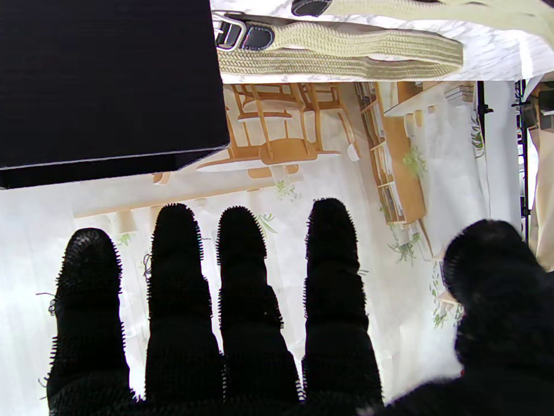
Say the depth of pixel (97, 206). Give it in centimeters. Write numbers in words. Fifty-one centimetres
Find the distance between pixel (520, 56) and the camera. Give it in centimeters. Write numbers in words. Sixty-three centimetres
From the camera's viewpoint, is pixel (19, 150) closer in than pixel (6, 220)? Yes
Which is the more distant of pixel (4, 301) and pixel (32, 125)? Pixel (4, 301)
